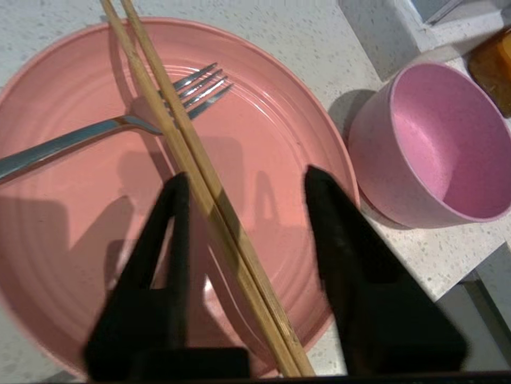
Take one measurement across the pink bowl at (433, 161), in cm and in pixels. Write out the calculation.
Actual size ≈ 12.1 cm
Edge pixels: (422, 63), (441, 226)
Size in the image = √((441 - 422)² + (226 - 63)²) = 164 px
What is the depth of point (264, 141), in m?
0.244
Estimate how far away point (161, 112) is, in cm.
20.2
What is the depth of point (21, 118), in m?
0.186
